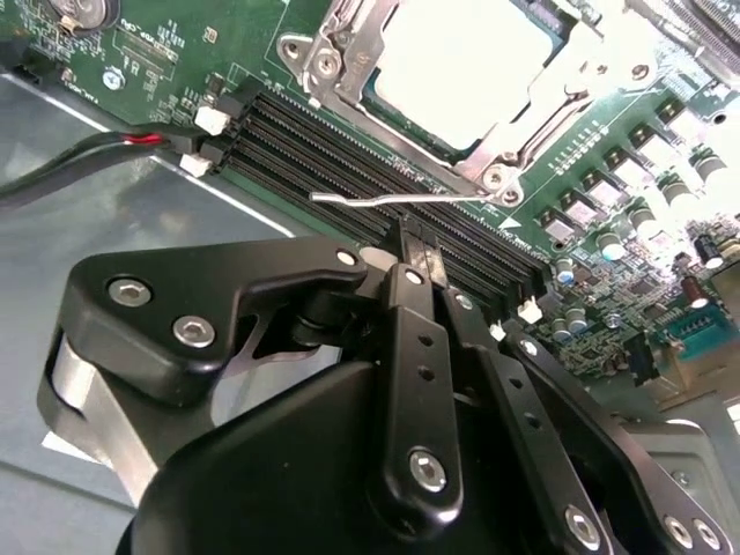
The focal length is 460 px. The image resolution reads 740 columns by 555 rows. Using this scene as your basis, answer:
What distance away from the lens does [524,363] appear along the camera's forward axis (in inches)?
4.40

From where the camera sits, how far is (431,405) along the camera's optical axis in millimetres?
77

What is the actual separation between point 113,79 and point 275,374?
0.402ft

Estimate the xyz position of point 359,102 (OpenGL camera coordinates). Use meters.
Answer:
(-0.003, 0.057, -0.151)

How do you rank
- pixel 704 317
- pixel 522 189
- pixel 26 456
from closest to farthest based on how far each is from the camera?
pixel 26 456
pixel 522 189
pixel 704 317

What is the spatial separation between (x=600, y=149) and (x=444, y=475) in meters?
0.14

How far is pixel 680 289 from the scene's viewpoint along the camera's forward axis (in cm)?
19.2

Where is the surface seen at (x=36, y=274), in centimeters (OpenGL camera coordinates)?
(-9.5, 0.0, -13.0)

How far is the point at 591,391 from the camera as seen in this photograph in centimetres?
23.9

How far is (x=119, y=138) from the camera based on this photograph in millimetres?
144

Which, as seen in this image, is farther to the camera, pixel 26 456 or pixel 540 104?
pixel 540 104

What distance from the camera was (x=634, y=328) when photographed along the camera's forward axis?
21.1 cm

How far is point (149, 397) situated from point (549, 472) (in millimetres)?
64

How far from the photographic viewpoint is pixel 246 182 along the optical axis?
7.32 inches

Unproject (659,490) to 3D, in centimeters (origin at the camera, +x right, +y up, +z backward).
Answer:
(5.5, -4.1, -8.5)

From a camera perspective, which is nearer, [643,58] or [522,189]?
[643,58]

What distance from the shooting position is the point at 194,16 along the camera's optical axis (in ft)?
0.48

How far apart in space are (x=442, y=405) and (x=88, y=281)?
60mm

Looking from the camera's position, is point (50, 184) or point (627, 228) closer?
point (50, 184)

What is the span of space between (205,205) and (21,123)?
0.07 metres

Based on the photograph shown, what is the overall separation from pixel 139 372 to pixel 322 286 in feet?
0.15

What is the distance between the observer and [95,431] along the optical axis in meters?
0.07

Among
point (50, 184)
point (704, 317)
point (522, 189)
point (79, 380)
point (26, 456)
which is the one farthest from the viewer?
point (704, 317)
